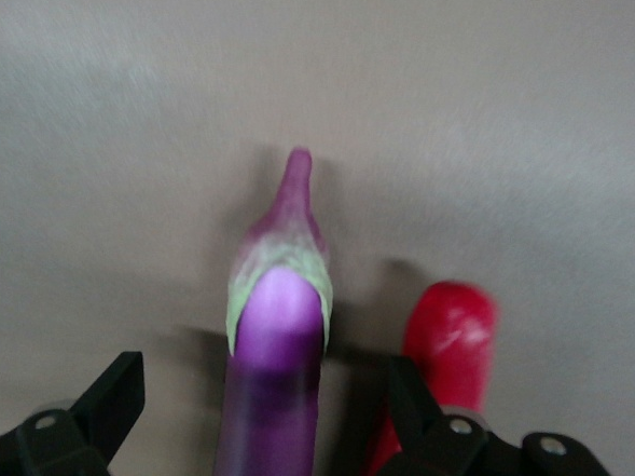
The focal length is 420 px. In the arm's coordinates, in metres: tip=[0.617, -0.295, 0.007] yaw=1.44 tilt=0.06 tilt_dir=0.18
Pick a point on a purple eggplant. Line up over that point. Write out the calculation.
Purple eggplant: pixel (279, 289)
Spot straight below the gripper: (267, 379)
Offset right in the image ≈ 0.006 m
Offset up in the image ≈ 0.045 m
Image right, in the arm's axes = (cos(yaw), sin(yaw)) = (cos(1.44), sin(1.44)) = (0.130, 0.991)
Image up, in the arm's axes = (-sin(yaw), cos(yaw)) = (-0.991, 0.130)
Move = offset right * image right + offset up * image up = 0.006 * (0.130, 0.991) + 0.045 * (-0.991, 0.130) = (-0.044, 0.012) m
Target = tip + move = (0.617, -0.295) + (-0.044, 0.012) = (0.573, -0.283) m
Distance to move = sqrt((-0.044)^2 + 0.012^2) = 0.046 m
Lined up already (within 0.02 m)? 0.046 >= 0.02, so no
